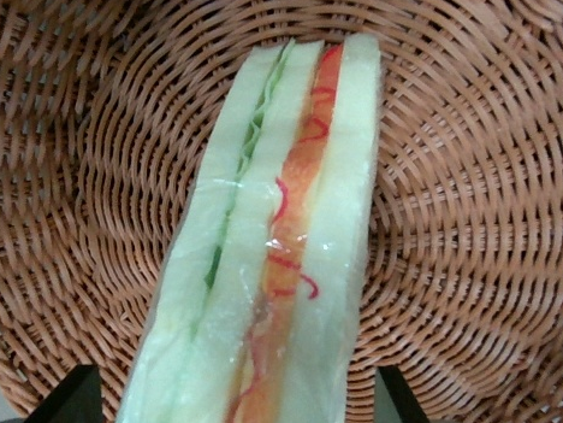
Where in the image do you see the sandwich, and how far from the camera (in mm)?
[273,289], 117 mm

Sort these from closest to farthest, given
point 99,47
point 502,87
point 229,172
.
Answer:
point 229,172 → point 502,87 → point 99,47

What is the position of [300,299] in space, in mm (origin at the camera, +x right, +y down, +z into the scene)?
(5, 22, 116)

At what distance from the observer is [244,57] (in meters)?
0.18

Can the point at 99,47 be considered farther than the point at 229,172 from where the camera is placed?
Yes

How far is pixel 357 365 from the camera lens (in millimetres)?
208

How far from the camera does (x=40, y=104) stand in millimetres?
190

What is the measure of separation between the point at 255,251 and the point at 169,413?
45 millimetres

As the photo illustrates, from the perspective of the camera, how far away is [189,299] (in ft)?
0.40

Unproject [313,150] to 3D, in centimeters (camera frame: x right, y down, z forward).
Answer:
(0.9, -1.7, 13.4)

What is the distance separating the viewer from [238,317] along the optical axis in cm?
11.6

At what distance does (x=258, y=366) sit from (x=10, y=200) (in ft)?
0.48

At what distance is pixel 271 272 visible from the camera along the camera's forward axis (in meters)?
0.12

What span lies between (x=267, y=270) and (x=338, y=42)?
0.314 ft

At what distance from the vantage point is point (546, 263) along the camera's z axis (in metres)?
0.18

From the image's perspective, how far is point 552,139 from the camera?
16.5 centimetres

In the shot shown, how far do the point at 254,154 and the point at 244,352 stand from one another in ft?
0.19

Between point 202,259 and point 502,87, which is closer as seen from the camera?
point 202,259
